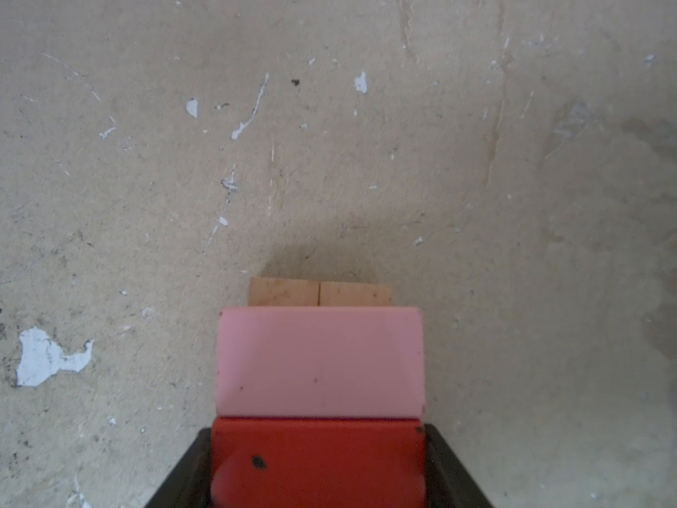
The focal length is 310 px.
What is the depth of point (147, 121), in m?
0.130
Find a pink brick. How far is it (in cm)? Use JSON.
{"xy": [320, 363], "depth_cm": 8.9}
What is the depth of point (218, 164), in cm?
12.7
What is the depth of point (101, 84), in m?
0.132
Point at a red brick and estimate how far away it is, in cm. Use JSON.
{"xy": [318, 474], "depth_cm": 8.5}
